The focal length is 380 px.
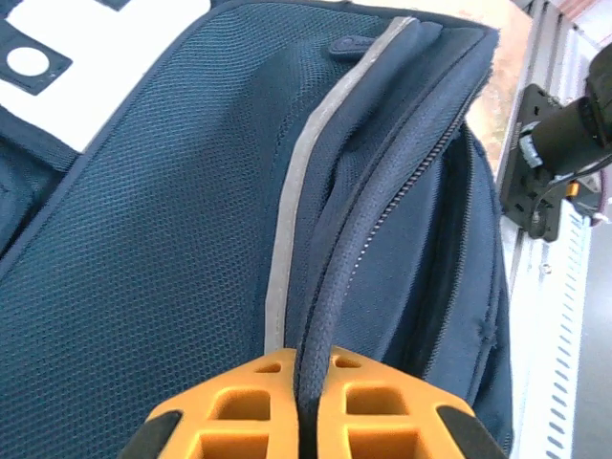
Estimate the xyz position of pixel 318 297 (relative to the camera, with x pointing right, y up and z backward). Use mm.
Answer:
(3, -12, -67)

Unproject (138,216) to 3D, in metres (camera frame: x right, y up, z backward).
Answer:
(-0.064, 0.005, -0.146)

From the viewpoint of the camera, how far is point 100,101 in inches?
6.52

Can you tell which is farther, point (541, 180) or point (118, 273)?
point (541, 180)

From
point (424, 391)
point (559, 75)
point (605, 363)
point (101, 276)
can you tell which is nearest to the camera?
point (424, 391)

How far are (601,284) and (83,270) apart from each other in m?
0.46

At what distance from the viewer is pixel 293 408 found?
0.209ft

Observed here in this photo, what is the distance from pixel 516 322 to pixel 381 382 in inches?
11.91

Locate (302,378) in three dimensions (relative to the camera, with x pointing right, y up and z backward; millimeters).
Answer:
(0, -27, -67)

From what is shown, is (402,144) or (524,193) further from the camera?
(524,193)

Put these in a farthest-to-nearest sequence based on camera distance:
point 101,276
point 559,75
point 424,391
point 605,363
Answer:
point 559,75 > point 605,363 > point 101,276 > point 424,391

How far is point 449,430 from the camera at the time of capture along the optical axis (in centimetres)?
5.6

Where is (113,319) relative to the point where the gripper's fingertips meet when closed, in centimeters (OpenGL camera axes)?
(-7.0, 0.2, -4.1)

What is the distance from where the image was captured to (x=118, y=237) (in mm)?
143

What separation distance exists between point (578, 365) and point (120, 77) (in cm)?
41.1

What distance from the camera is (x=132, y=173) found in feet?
0.49

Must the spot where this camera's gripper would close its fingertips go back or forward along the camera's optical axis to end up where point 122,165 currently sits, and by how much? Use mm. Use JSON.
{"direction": "forward", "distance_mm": 57}

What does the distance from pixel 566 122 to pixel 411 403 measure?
37.2 centimetres

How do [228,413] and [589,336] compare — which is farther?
[589,336]

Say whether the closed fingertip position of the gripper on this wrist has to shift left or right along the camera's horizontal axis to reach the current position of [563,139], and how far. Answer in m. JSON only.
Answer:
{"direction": "right", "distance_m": 0.239}

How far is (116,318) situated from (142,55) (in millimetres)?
124

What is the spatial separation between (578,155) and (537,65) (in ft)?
0.67

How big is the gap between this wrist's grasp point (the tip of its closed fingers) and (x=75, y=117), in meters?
0.15

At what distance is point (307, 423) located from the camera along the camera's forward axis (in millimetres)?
67

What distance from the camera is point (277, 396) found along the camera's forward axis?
2.68 inches

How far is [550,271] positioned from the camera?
35.6 centimetres

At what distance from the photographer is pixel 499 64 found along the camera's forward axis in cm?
44.5
